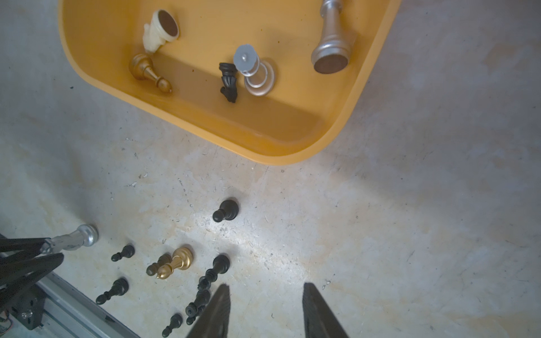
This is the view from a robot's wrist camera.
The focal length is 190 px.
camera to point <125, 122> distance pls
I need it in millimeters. Point <125, 122> sits about 233 millimeters away.
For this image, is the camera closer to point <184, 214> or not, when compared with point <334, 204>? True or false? false
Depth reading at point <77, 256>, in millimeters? Maybe 279 millimeters.
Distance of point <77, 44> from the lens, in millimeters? Roughly 161 millimeters from the viewpoint.
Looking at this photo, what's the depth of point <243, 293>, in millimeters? About 219 millimeters from the camera.
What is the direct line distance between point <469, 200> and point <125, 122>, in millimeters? It comes to 360 millimeters.
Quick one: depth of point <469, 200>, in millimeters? Its depth is about 157 millimeters.
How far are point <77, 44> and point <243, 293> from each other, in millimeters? Around 272 millimeters, point to point.
